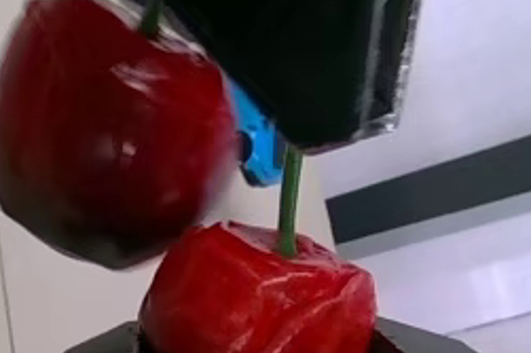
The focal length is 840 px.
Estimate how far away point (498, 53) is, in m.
0.754
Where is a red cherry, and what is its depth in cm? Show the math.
Pixel: (111, 123)
Edges: (47, 241), (156, 38)
Apparent size = √((156 − 47)² + (241 − 38)²) = 230 px
Real size ≈ 2.5 cm
Depth = focal length × real size / apparent size = 840 × 2.5 / 230 = 9.1 cm
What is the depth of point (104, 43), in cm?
8.6
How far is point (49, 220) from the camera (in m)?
0.091
